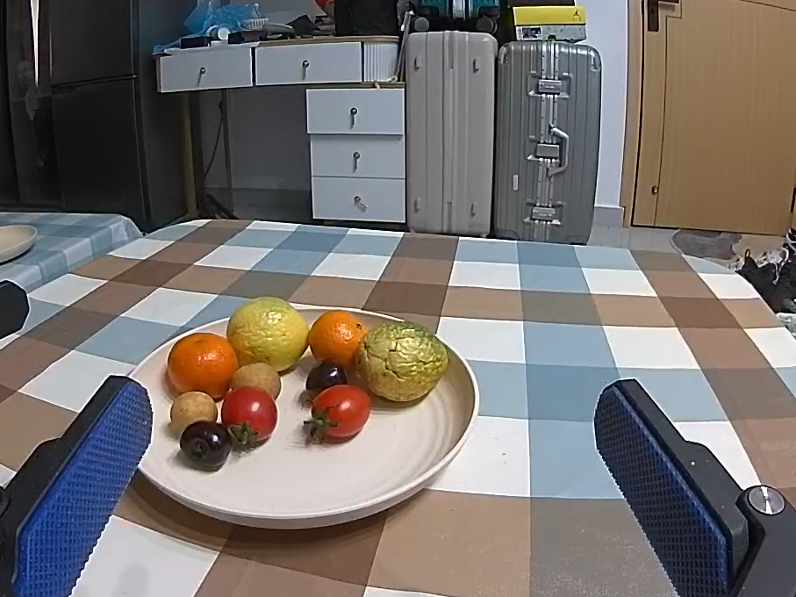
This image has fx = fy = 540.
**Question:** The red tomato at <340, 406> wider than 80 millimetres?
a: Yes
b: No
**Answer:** b

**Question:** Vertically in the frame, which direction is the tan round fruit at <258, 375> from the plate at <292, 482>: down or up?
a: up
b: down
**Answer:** a

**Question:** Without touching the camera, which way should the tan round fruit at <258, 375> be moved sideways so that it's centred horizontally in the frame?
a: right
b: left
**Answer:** a

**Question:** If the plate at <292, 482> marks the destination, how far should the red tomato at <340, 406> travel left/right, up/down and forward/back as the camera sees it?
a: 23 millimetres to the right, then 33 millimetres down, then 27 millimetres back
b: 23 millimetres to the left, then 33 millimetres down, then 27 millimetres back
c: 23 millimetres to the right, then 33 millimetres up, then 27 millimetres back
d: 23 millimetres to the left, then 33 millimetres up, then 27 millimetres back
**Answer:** b

